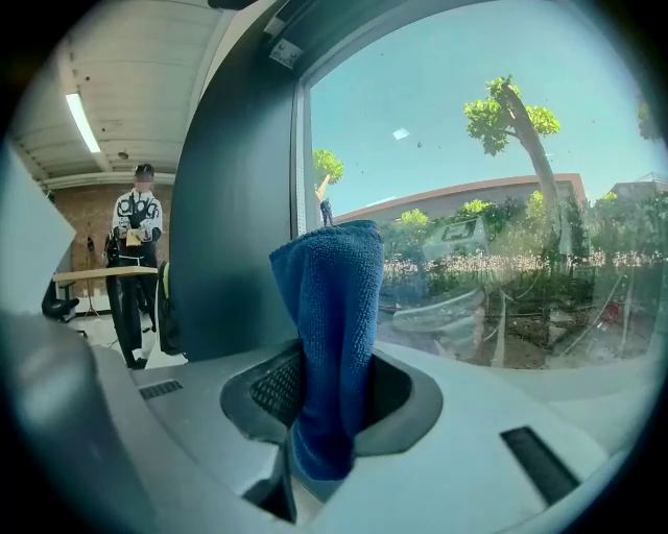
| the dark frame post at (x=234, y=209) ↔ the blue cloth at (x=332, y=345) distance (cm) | 13 |
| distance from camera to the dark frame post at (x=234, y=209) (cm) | 12 |
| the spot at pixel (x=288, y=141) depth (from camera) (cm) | 16 |
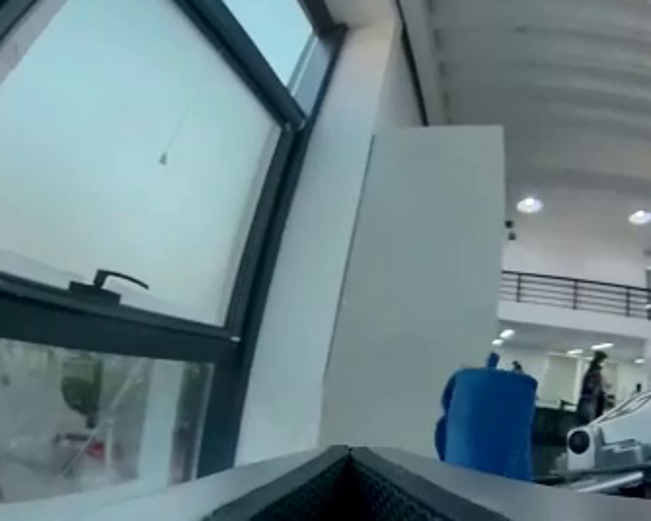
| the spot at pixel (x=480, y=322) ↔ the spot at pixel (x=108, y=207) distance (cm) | 87 |
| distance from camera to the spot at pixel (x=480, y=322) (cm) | 63 |
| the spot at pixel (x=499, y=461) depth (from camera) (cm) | 10 |
